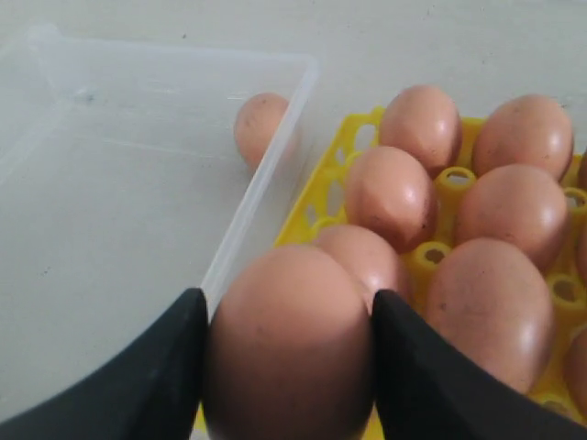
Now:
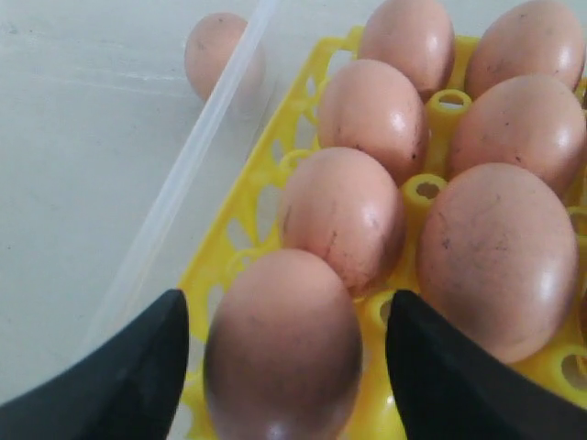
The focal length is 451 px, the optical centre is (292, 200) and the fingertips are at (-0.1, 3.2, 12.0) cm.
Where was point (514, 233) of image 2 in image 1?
[498, 300]
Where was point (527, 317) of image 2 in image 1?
[509, 370]
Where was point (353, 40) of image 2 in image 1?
[376, 117]
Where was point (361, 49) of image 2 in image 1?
[381, 131]
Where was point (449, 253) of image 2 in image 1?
[446, 314]
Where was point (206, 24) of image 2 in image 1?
[252, 105]
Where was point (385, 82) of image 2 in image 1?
[398, 166]
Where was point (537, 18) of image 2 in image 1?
[529, 114]
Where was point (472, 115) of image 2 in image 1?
[472, 195]
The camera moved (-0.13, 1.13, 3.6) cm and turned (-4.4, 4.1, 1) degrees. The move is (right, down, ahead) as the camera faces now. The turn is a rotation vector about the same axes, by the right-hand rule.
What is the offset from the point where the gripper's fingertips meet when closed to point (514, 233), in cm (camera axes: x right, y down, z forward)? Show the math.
Match in image 1: (498, 300)
Lens distortion: small
Without the rotation = (498, 300) rotated by (4.4, -4.1, -1) degrees = (459, 259)
Parallax in x = 459 - 514 = -55 px
Pixels from centre = 459 - 292 = 167 px
Depth = (focal length * move right - pixels from centre * move ahead) / parallax = (451 * (-0.13) - 167 * 3.6) / (-55) = (-58.63 - 601.2) / (-55) = -659.83 / (-55) = 12.0 cm
Right of the camera = (x - centre x) * depth / focal length = (514 - 292) * 12.0 / 451 = 5.9 cm
Down from the camera = (y - centre y) * depth / focal length = (233 - 200) * 12.0 / 451 = 0.9 cm
From the fingertips = (right, down, depth) - fingertips = (5.9, 0.9, 12.0) - (-0.1, 3.2, 12.0) = (6.0, -2.3, 0.0) cm
Would the fingertips close on that exact spot? no
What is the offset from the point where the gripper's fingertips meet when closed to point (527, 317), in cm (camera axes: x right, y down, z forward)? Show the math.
Match in image 1: (509, 370)
Lens distortion: small
Without the rotation = (509, 370) rotated by (4.4, -4.1, -1) degrees = (468, 324)
Parallax in x = 468 - 527 = -59 px
Pixels from centre = 468 - 292 = 176 px
Depth = (focal length * move right - pixels from centre * move ahead) / parallax = (451 * (-0.13) - 176 * 3.6) / (-59) = (-58.63 - 633.6) / (-59) = -692.23 / (-59) = 11.7 cm
Right of the camera = (x - centre x) * depth / focal length = (527 - 292) * 11.7 / 451 = 6.1 cm
Down from the camera = (y - centre y) * depth / focal length = (317 - 200) * 11.7 / 451 = 3.0 cm
From the fingertips = (right, down, depth) - fingertips = (6.1, 3.0, 11.7) - (-0.1, 3.2, 12.0) = (6.2, -0.2, -0.3) cm
Would the fingertips close on that exact spot? no
